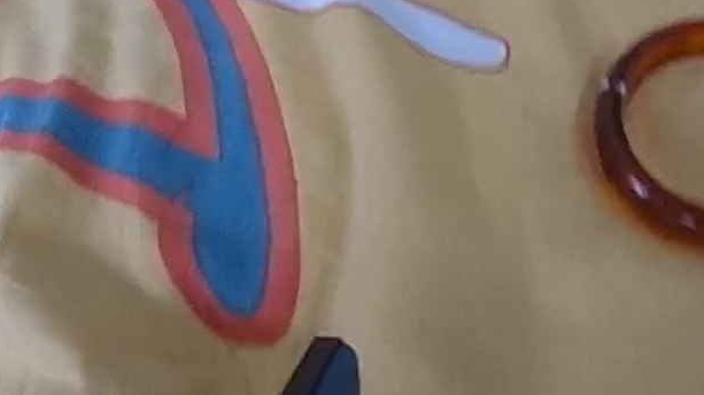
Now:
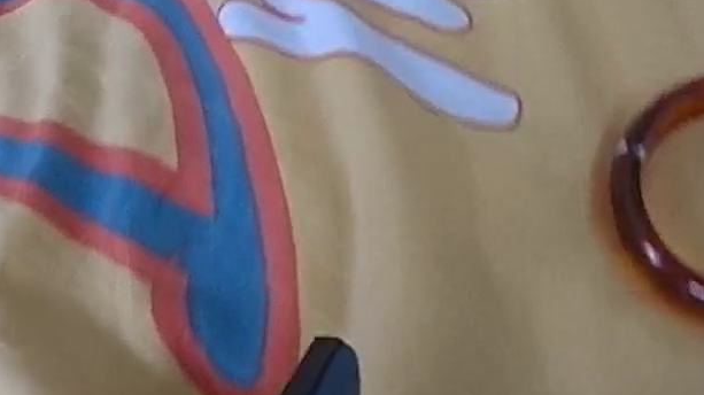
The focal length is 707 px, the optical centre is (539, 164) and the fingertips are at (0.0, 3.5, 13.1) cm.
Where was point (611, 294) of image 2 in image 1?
[596, 220]
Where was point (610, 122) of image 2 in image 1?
[593, 64]
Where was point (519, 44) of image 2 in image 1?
out of view
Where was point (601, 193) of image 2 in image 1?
[586, 127]
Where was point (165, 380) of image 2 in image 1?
[171, 312]
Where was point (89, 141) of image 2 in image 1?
[99, 96]
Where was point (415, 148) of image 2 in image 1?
[410, 89]
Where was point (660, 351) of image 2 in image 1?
[645, 273]
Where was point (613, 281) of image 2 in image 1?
[598, 208]
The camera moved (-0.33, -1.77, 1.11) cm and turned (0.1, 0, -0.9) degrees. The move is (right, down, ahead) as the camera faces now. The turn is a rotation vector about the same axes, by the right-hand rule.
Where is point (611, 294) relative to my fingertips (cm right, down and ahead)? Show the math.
In image 1: (596, 220)
Lens distortion: small
Without the rotation = (596, 220) rotated by (-0.1, 0, 0.9) degrees = (595, 222)
Shift in y = 222 - 294 = -72 px
Pixels from centre = 222 - 164 = 58 px
Depth = (focal length × move down - pixels from centre × move ahead) / shift = (707 × (-1.77) - 58 × 1.11) / (-72) = (-1251.39 - 64.38) / (-72) = -1315.77 / (-72) = 18.3 cm
Right of the camera = (x - centre x) × depth / focal length = (611 - 539) × 18.3 / 707 = 1.9 cm
Down from the camera = (y - centre y) × depth / focal length = (294 - 164) × 18.3 / 707 = 3.4 cm
From the fingertips = (right, down, depth) - fingertips = (1.9, 3.4, 18.3) - (0.0, 3.5, 13.1) = (1.9, -0.1, 5.2) cm
Would closing now pinch that exact spot? no
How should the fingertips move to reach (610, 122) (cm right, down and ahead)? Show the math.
In image 1: (593, 64)
Lens distortion: small
Without the rotation = (593, 64) rotated by (-0.1, 0, 0.9) degrees = (595, 66)
Shift in y = 66 - 122 = -56 px
Pixels from centre = 66 - 164 = -98 px
Depth = (focal length × move down - pixels from centre × move ahead) / shift = (707 × (-1.77) - (-98) × 1.11) / (-56) = (-1251.39 - (-108.78)) / (-56) = -1142.61 / (-56) = 20.4 cm
Right of the camera = (x - centre x) × depth / focal length = (610 - 539) × 20.4 / 707 = 2.0 cm
Down from the camera = (y - centre y) × depth / focal length = (122 - 164) × 20.4 / 707 = -1.2 cm
From the fingertips = (right, down, depth) - fingertips = (2.0, -1.2, 20.4) - (0.0, 3.5, 13.1) = (2.0, -4.7, 7.3) cm
Would closing now pinch that exact spot? no
